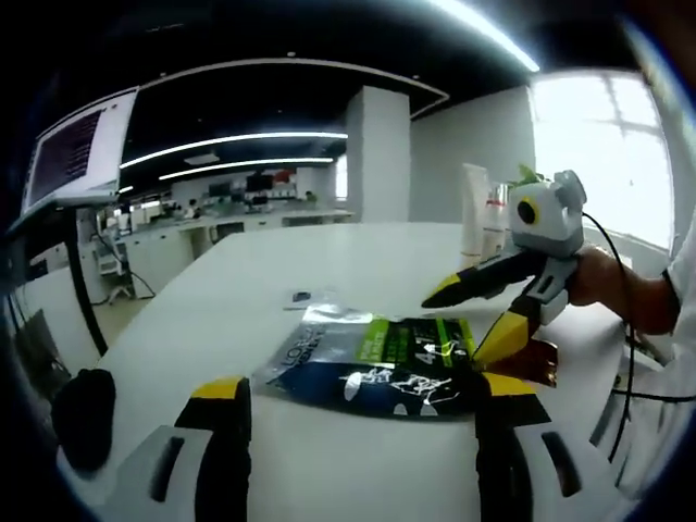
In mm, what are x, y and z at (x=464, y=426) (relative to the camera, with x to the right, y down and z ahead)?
(52, 75, 87)

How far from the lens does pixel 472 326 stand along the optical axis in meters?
0.196

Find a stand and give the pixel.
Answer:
(85, 277)

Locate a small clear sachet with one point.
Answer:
[301,296]

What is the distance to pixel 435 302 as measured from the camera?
0.222m

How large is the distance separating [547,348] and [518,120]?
290.4 cm

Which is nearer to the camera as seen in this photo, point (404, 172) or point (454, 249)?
point (454, 249)

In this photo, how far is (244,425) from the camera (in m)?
0.063

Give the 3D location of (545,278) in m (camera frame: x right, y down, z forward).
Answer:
(0.156, 0.004, 0.147)

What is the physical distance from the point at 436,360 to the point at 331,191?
5.628 meters

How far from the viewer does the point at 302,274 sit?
12.77 inches

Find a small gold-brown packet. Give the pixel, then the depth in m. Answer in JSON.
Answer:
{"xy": [541, 361], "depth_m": 0.131}

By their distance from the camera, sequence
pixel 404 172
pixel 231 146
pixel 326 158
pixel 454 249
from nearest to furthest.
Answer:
pixel 454 249
pixel 404 172
pixel 231 146
pixel 326 158

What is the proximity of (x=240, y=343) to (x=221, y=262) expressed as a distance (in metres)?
0.304

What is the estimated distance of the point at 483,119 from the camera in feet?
6.933

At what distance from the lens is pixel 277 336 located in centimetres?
17.0

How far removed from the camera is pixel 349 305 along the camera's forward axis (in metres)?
0.235

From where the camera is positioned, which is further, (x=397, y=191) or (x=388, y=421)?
(x=397, y=191)

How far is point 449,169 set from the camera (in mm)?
2839

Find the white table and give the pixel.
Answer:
[272, 468]

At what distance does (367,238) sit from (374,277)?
0.348 meters
